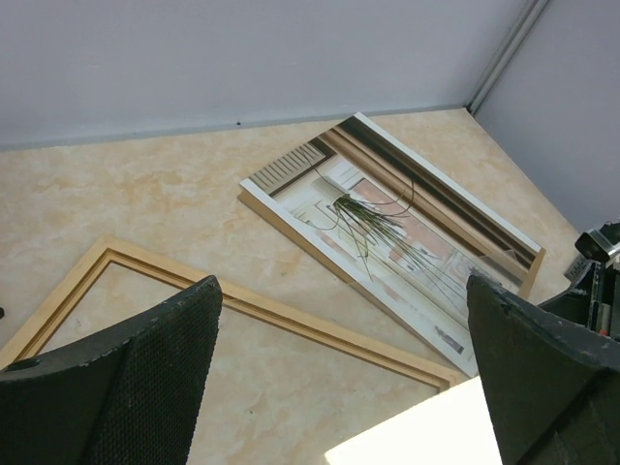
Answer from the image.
- Distance of point column 253, row 240 from the lens, in inches?
= 21.2
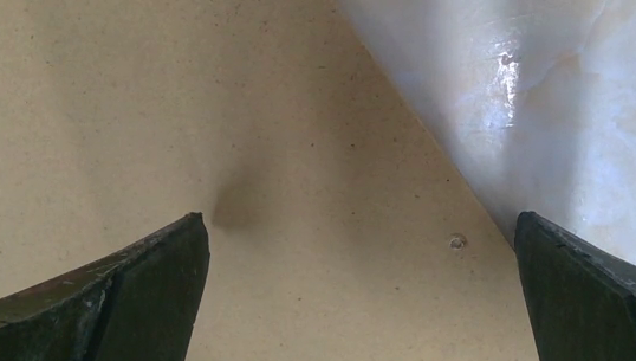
- Distance of point column 631, row 182 from the lens, in inches?
= 5.3
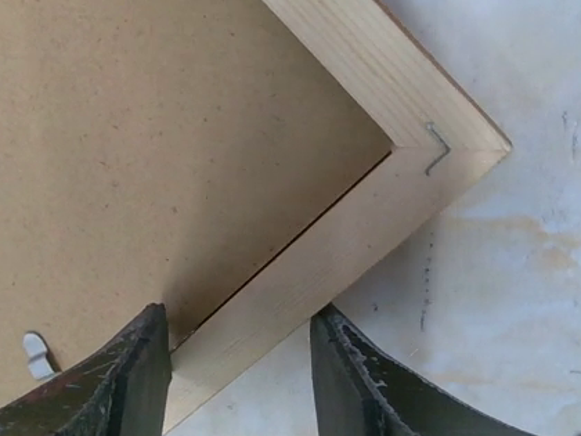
- Distance of point column 511, row 328 from the lens, in inches?
= 5.2
